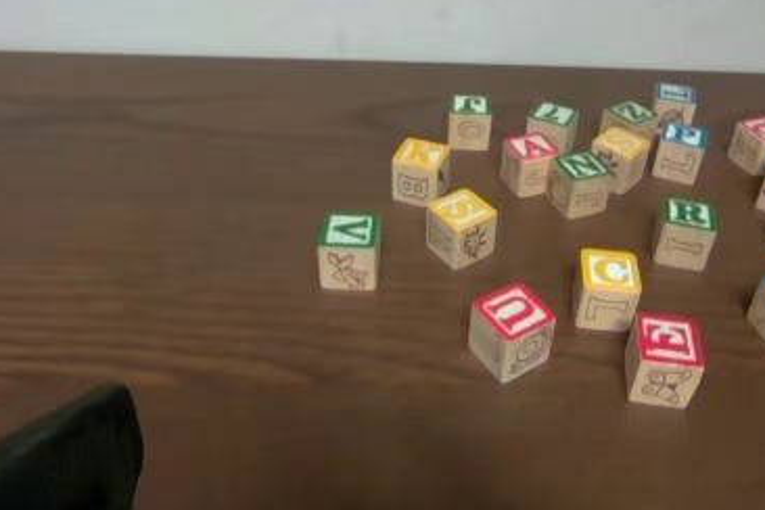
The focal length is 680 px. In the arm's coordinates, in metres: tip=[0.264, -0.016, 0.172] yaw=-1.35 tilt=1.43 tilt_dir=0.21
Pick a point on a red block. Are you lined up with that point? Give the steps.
Red block: at (667, 356)
Going straight down, the gripper lands: below the picture
Gap right in the picture: about 0.104 m
Gap up in the picture: about 0.151 m
Picture right, in the arm's axes = (cos(yaw), sin(yaw)) = (cos(-1.35), sin(-1.35)) = (0.219, -0.976)
Picture up, in the arm's axes = (-sin(yaw), cos(yaw)) = (0.976, 0.219)
Move = gap right * picture right + gap up * picture up = 0.104 * (0.219, -0.976) + 0.151 * (0.976, 0.219) = (0.170, -0.068) m
New position = tip + move = (0.264, -0.016) + (0.170, -0.068) = (0.434, -0.084) m
Length of the move = sqrt(0.170^2 + (-0.068)^2) = 0.183 m
Lined up (within 0.02 m)? 0.183 >= 0.02, so no
